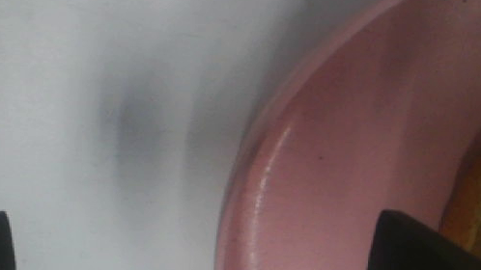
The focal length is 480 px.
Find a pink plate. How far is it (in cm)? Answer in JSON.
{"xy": [334, 199], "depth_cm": 18.4}
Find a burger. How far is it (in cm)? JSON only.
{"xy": [475, 206], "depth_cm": 18.0}
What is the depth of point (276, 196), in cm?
18.2
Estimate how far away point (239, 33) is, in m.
0.17
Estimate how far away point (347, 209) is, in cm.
18.6
